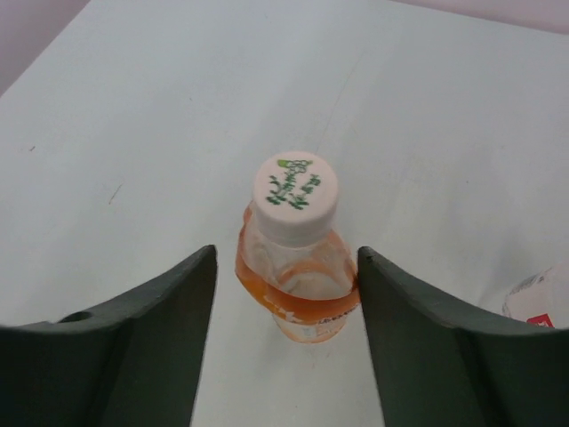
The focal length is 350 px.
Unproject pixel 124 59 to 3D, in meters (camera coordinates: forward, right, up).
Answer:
(0.467, -0.222, 0.212)

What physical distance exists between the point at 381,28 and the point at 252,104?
0.641ft

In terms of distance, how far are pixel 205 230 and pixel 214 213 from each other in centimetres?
2.1

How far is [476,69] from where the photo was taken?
0.400m

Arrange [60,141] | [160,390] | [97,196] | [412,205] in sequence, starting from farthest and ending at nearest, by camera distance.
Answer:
[60,141]
[97,196]
[412,205]
[160,390]

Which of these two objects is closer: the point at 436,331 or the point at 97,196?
the point at 436,331

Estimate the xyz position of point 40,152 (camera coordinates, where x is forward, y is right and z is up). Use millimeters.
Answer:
(416, -300, 76)

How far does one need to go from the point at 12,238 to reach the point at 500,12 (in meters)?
0.623

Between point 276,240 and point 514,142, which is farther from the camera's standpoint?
point 514,142

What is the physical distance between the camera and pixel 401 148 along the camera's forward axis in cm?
36.7

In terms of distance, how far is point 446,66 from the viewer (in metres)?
0.406

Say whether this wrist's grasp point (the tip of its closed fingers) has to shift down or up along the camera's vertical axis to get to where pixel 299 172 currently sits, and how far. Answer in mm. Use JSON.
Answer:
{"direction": "up", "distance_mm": 31}

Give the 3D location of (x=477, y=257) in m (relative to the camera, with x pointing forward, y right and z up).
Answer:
(0.313, 0.172, -0.038)

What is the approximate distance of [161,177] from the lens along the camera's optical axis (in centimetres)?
38.3

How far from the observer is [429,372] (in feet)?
0.241

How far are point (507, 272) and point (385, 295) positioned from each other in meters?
0.260

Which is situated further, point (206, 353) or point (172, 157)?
point (172, 157)

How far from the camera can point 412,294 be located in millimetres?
93

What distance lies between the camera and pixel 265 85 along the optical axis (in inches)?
16.58

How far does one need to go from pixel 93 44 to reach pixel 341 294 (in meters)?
0.530

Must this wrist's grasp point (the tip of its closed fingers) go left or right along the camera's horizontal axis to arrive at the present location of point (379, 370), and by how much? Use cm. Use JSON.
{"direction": "right", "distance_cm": 3.1}

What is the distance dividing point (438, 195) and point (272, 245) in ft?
0.853

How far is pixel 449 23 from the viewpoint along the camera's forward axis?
0.433 meters

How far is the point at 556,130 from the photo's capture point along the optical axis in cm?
35.8

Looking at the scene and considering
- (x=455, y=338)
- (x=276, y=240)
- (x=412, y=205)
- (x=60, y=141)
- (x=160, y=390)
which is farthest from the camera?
(x=60, y=141)

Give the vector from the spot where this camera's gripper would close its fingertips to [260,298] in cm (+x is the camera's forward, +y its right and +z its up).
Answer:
(0.6, -1.1, -2.0)

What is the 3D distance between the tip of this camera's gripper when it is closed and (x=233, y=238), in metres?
0.202
